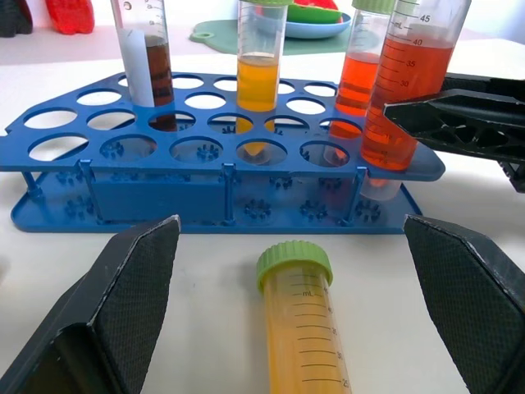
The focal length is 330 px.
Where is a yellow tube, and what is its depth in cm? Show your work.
Location: (308, 327)
Opposite edges: (266, 323), (333, 315)
Span in pixels = √((333 − 266)² + (323 − 315)²) = 67 px
Physical span ≈ 2.7 cm
Depth = focal length × physical span ÷ span in pixels = 330 × 2.7 ÷ 67 = 13.3 cm
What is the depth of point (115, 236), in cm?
7.5
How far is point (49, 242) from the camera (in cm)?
17.2
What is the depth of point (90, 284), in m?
0.060
